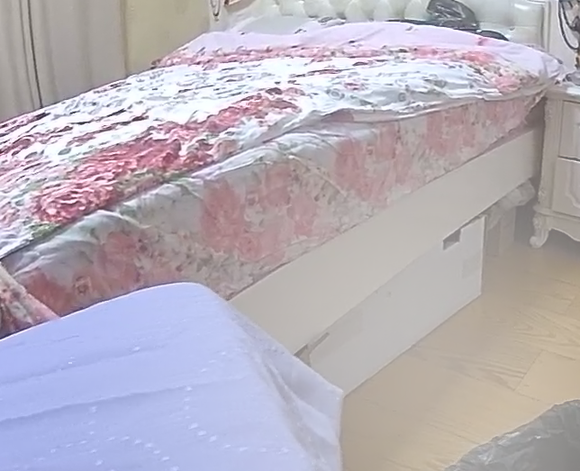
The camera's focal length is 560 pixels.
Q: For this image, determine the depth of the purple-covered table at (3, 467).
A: 218 mm
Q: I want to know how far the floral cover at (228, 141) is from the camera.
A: 779 mm
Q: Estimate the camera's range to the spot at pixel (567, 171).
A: 1547 mm
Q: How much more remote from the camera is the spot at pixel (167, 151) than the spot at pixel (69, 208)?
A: 118 mm
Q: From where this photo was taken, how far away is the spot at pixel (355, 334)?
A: 1117 mm
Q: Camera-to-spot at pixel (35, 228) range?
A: 575 mm
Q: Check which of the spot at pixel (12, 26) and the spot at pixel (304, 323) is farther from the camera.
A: the spot at pixel (12, 26)
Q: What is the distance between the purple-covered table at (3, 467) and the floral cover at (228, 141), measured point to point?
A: 608 mm
